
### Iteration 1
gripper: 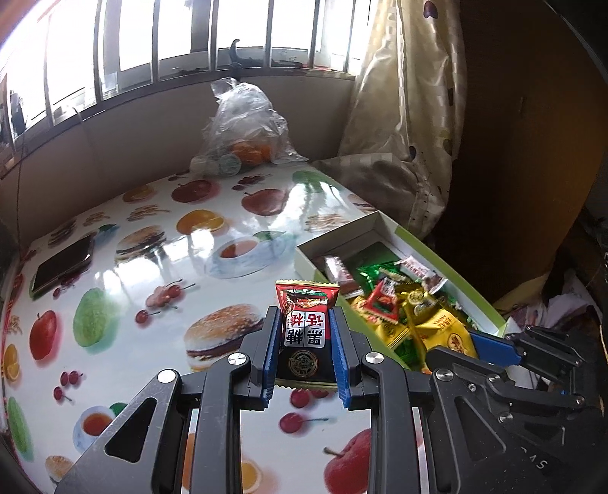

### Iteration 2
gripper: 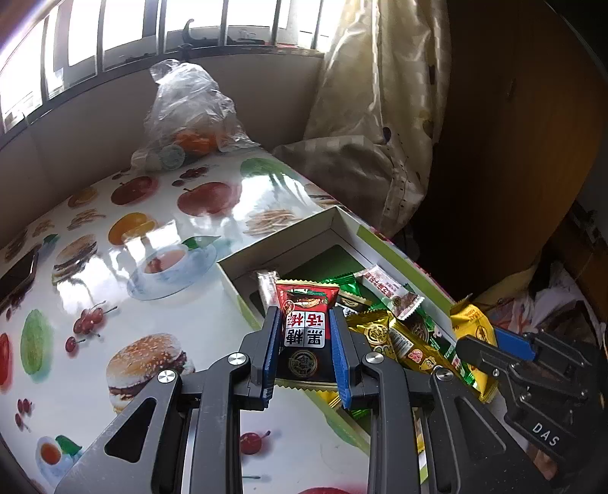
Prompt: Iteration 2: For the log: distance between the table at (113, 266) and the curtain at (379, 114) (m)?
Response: 0.597

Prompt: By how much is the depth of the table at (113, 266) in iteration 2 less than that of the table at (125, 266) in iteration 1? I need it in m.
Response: 0.052

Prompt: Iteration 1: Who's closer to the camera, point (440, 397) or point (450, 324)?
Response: point (440, 397)

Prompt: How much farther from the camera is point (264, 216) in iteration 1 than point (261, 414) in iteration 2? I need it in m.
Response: 0.209

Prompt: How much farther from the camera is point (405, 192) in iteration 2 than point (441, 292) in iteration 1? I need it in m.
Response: 0.302

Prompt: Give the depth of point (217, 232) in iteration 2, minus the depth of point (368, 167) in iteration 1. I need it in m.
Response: -0.336

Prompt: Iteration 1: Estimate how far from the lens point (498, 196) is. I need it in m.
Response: 0.621

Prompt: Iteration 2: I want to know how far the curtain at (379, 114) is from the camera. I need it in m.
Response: 0.466

